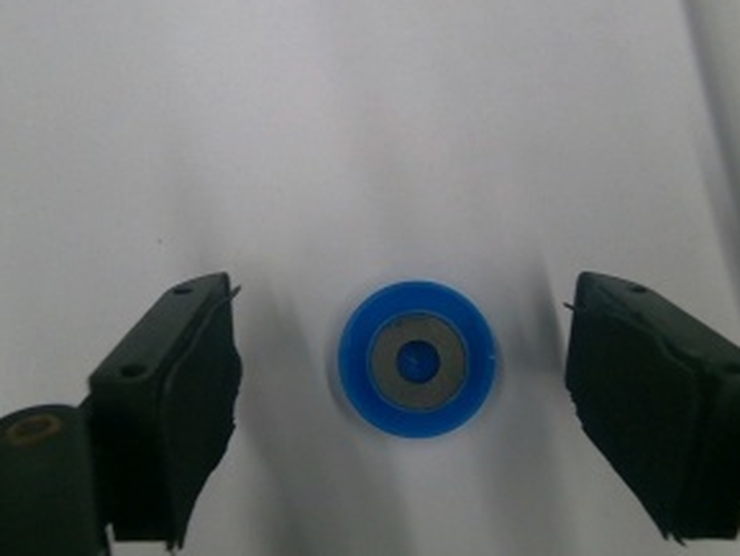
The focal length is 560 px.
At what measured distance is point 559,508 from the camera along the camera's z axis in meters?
0.113

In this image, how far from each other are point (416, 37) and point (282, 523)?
0.334 feet

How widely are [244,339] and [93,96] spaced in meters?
0.059

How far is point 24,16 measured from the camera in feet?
0.364

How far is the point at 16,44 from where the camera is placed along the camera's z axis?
111mm

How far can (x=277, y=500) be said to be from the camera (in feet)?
0.369

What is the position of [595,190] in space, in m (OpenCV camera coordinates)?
(0.045, -0.017, 0.112)

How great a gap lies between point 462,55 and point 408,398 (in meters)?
0.068

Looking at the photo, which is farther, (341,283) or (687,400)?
(341,283)

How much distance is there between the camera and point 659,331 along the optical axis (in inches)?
2.79

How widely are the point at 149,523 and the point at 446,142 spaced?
8.4 centimetres

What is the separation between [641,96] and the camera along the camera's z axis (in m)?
0.111

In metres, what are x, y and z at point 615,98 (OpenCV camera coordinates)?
(0.049, -0.036, 0.111)

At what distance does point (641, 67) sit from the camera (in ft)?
0.365

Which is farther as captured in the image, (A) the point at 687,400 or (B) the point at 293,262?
(B) the point at 293,262

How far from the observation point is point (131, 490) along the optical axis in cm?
6.3

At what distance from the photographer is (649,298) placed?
0.265 feet

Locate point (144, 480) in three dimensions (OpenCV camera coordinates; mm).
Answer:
(-26, 23, 62)

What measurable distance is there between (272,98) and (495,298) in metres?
0.060

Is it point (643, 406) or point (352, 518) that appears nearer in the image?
point (643, 406)

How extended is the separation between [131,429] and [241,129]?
69 mm
